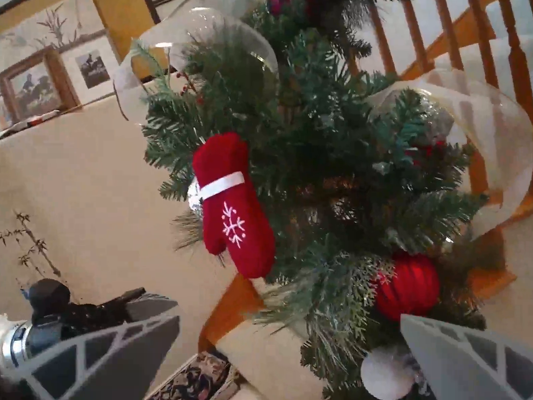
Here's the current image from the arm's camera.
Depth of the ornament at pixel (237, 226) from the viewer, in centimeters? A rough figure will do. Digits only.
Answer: 28
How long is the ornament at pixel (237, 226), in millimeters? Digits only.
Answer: 125
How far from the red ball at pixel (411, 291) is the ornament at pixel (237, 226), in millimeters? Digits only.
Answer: 183
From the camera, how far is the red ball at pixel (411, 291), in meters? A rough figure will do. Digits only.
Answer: 0.32
